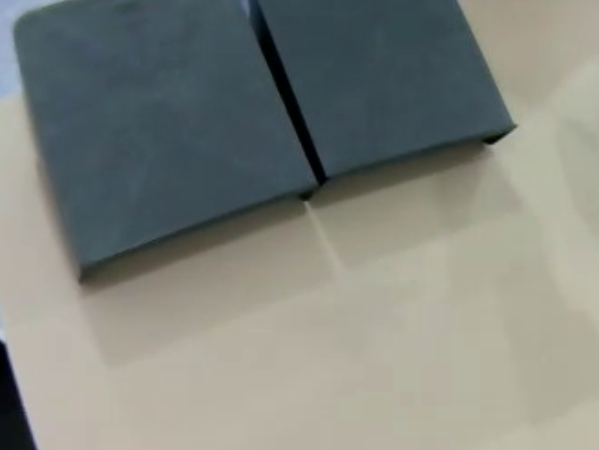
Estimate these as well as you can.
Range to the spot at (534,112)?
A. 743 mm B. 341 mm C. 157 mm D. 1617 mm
A. 743 mm

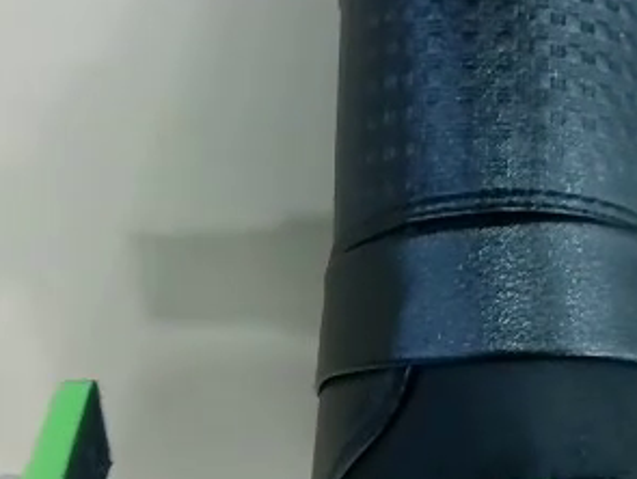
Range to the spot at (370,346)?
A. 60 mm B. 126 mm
B. 126 mm

